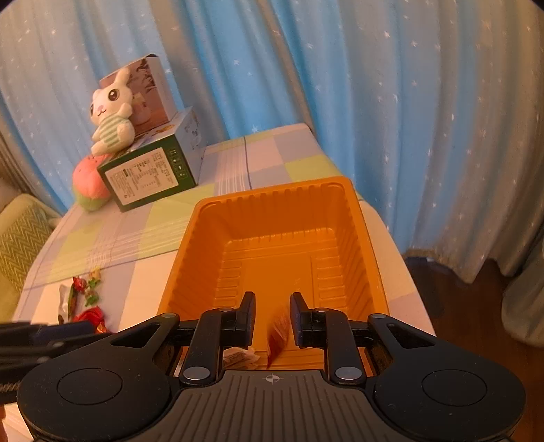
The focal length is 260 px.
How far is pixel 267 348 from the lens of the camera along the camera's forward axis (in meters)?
0.249

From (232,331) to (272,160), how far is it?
1.619 feet

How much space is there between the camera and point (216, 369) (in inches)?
2.23

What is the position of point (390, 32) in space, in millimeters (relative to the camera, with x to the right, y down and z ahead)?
(301, -490, 485)

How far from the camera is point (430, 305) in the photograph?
3.112ft

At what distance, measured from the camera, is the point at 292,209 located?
353 millimetres

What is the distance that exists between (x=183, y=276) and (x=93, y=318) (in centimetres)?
19.2

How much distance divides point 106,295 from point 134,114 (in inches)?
16.74

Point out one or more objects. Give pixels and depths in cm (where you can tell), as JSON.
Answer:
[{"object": "tray", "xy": [273, 197], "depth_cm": 34.8}, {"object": "pale wrapper", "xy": [238, 357]}, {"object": "blurred reddish packet", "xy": [278, 335], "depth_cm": 25.7}]

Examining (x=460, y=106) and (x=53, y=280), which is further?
(x=460, y=106)

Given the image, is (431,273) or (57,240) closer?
(57,240)

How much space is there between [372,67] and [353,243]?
57.1cm

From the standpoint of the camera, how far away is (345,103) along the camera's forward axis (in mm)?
704

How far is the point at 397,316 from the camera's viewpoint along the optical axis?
238 mm

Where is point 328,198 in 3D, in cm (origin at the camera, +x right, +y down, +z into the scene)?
(7.5, -3.0, 34.1)

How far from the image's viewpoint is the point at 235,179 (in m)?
0.522

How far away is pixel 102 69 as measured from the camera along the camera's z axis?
67.7 centimetres

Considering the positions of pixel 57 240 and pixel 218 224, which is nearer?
pixel 218 224
